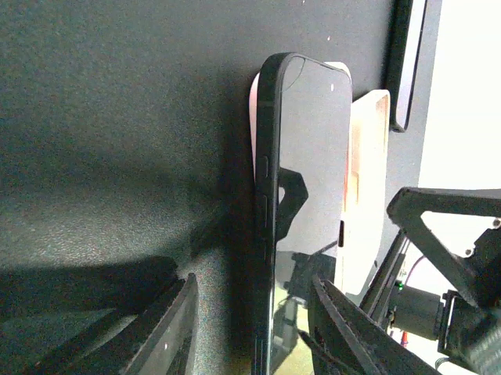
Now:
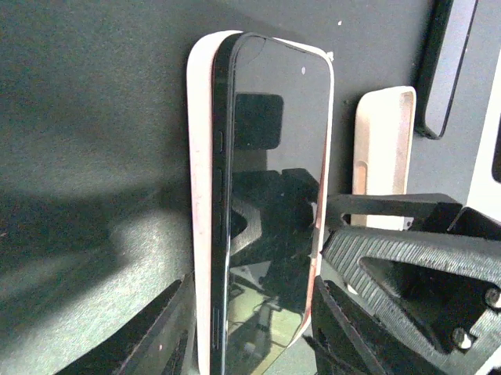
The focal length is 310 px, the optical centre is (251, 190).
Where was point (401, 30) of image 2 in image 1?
[373, 35]
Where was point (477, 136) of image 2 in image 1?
[427, 123]
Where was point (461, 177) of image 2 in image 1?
[419, 163]
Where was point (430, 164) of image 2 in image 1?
[398, 156]
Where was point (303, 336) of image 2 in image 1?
hidden
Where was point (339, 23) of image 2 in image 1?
[327, 35]
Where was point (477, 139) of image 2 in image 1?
[428, 126]
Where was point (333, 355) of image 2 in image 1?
on the gripper
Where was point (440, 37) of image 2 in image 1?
[403, 39]
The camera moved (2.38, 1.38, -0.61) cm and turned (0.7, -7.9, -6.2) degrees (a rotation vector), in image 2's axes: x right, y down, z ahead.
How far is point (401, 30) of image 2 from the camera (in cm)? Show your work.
In image 1: (373, 35)
Lens distortion: small
Without the rotation = (373, 35) rotated by (-0.7, 7.9, 6.2) degrees = (442, 46)
Parallax in x = 442 - 401 = 41 px
Pixels from centre = 442 - 251 = 191 px
Depth = (focal length * move right - pixels from centre * move ahead) / parallax = (310 * 2.38 - 191 * (-0.61)) / 41 = (737.8 - (-116.51)) / 41 = 854.31 / 41 = 20.8 cm
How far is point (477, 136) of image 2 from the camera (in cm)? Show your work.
In image 1: (427, 123)
Lens distortion: small
Without the rotation = (427, 123) rotated by (-0.7, 7.9, 6.2) degrees = (495, 144)
Parallax in x = 495 - 477 = 18 px
Pixels from centre = 495 - 251 = 244 px
Depth = (focal length * move right - pixels from centre * move ahead) / parallax = (310 * 2.38 - 244 * (-0.61)) / 18 = (737.8 - (-148.84)) / 18 = 886.64 / 18 = 49.3 cm
